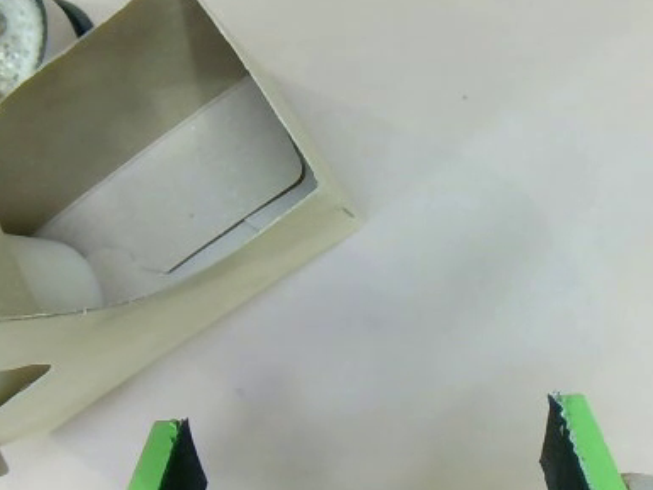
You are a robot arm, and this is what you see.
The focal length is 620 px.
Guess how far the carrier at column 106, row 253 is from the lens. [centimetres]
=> 27 centimetres
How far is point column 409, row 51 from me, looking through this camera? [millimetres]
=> 249 millimetres
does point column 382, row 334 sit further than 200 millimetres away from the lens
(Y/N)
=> Y
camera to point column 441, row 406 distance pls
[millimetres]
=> 232 millimetres
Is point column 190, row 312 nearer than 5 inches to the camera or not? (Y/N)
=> N
